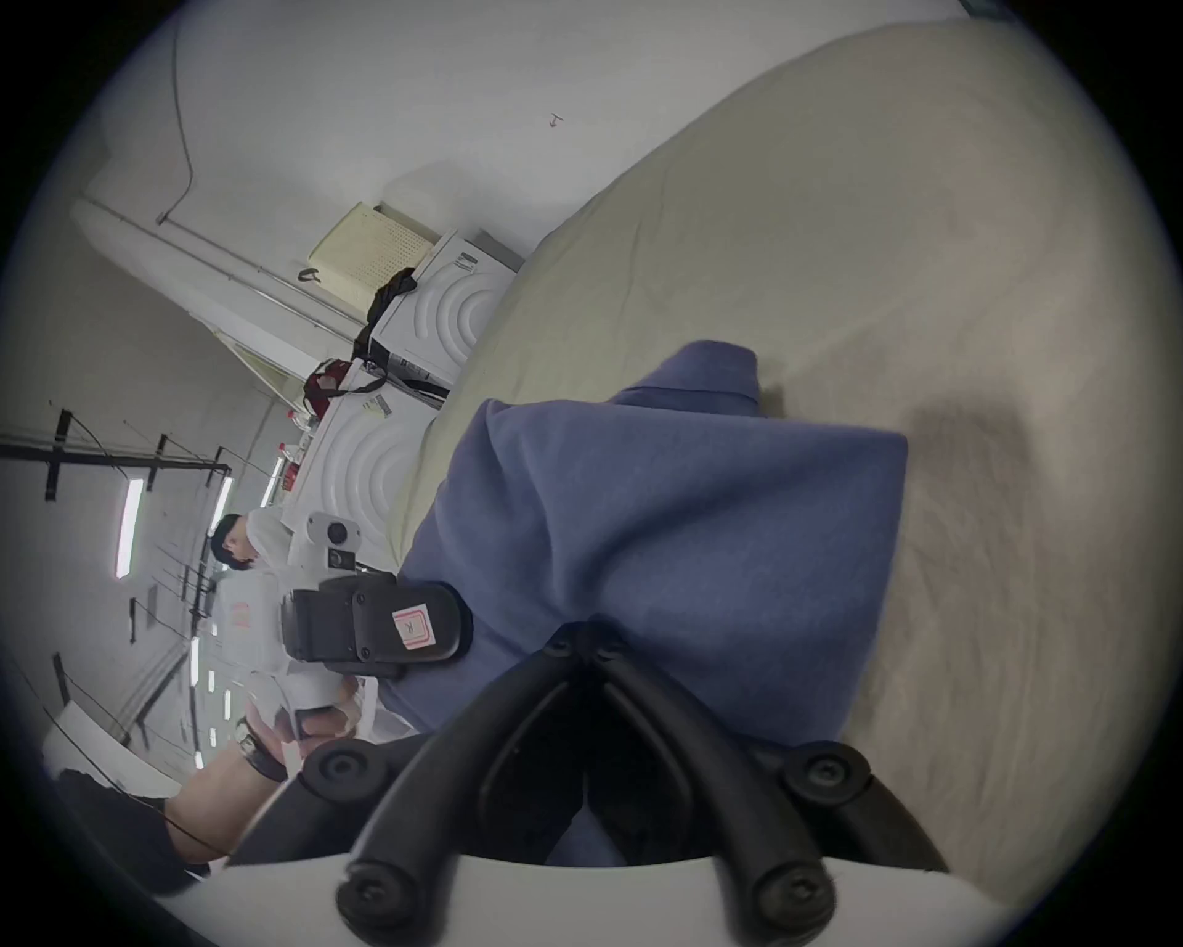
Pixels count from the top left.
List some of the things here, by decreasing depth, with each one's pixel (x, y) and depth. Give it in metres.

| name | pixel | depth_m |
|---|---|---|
| white washing machine | [434, 327] | 1.067 |
| white washing machine | [365, 447] | 0.946 |
| red bag | [325, 383] | 0.871 |

